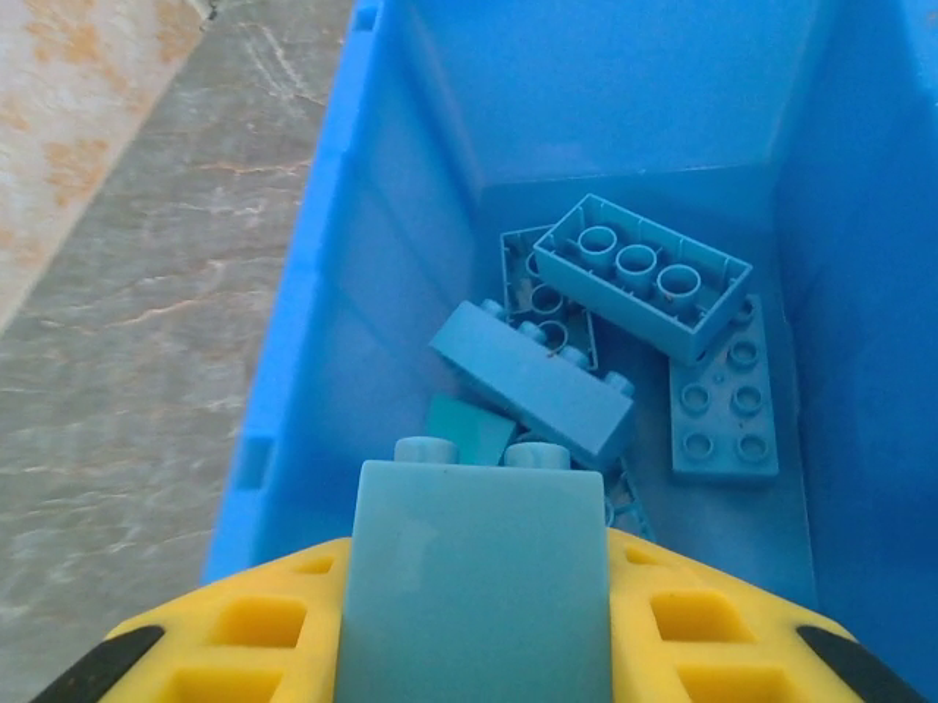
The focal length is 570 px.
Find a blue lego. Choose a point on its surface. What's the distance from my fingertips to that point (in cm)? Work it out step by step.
Where the fingertips would meet: at (477, 562), depth ≈ 9.3 cm
Blue lego: at (660, 284), depth ≈ 18.0 cm
Ahead = object depth − fingertip depth = 18.0 − 9.3 = 8.7 cm
Right of the fingertips ≈ 5.8 cm
Down from the fingertips ≈ -5.5 cm
Distance = √(ahead² + right² + down²) = √(8.7² + 5.8² + (-5.5)²) = 11.8 cm
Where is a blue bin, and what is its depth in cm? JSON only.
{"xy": [764, 128], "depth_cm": 22.3}
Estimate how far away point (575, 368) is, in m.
0.17
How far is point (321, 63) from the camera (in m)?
0.35
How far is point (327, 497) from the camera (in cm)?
13.6
